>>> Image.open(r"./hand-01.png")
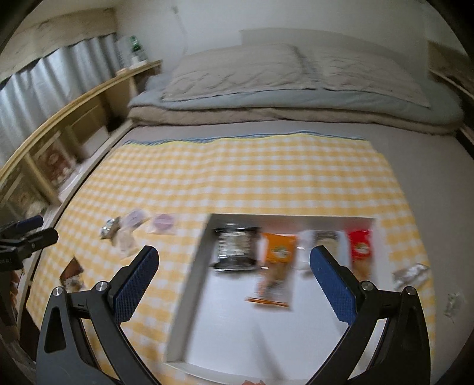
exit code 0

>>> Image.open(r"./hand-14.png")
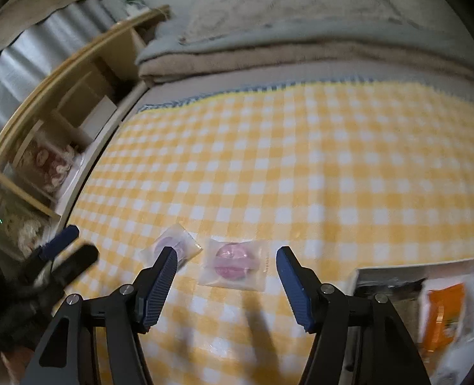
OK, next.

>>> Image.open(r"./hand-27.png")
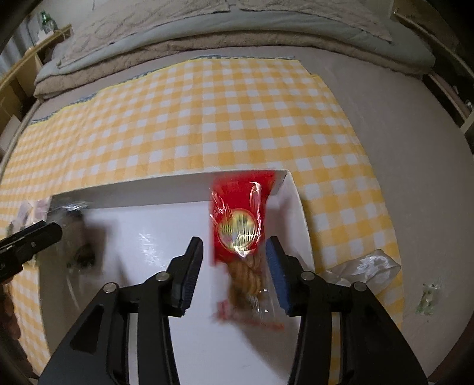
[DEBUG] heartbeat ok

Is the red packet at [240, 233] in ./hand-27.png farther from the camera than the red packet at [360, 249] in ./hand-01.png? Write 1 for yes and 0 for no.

0

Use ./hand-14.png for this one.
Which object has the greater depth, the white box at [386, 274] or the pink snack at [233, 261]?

The pink snack.

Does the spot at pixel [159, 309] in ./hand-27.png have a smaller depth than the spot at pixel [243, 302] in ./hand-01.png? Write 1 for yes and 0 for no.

1

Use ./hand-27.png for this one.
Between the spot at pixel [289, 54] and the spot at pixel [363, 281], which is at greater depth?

The spot at pixel [289, 54].

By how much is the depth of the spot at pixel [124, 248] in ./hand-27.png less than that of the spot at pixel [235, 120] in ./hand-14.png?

15.5 cm.

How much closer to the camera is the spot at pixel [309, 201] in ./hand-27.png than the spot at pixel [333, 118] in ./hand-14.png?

5.5 cm.

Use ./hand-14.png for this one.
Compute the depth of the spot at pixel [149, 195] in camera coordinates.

~31.1 cm.

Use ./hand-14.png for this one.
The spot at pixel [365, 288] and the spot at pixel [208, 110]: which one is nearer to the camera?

The spot at pixel [365, 288].

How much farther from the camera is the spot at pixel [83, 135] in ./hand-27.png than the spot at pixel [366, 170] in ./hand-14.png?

7.0 cm.

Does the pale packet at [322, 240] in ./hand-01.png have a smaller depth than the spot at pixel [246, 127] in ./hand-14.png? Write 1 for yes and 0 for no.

1

